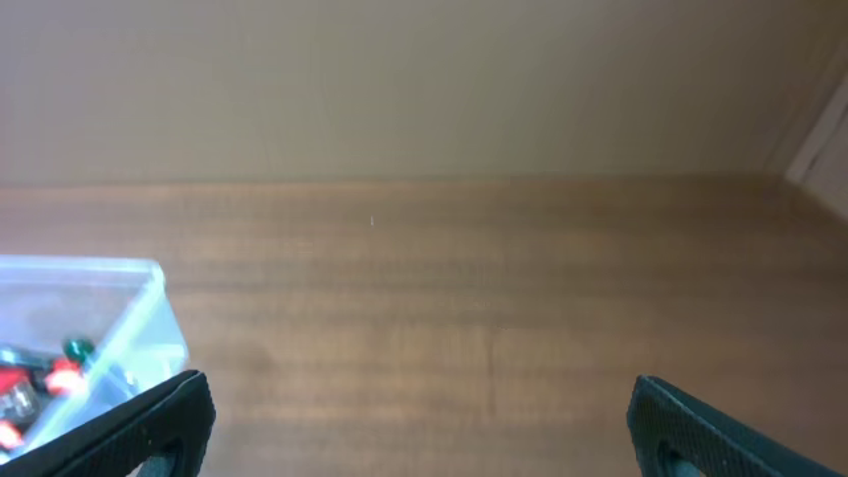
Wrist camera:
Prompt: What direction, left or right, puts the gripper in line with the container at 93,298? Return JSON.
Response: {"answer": "left"}

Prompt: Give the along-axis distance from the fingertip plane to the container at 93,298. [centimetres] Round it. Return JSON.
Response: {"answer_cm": 24}

